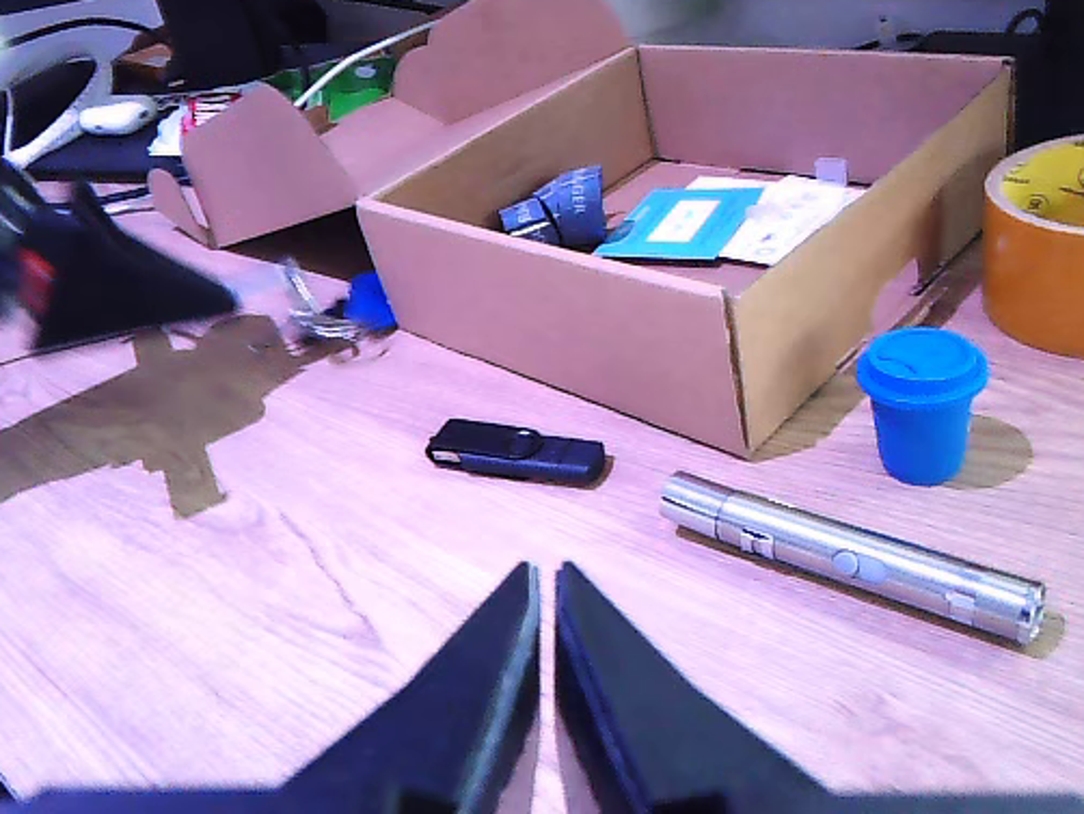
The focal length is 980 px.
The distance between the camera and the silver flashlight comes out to 26 centimeters.
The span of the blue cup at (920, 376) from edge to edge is 3 centimeters.
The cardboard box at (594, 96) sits 52 centimeters from the camera.
